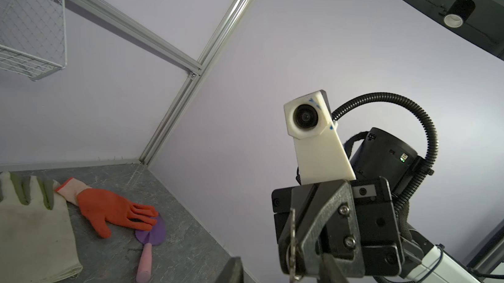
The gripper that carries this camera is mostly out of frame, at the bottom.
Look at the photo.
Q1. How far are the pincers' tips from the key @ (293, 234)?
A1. Around 25 mm.

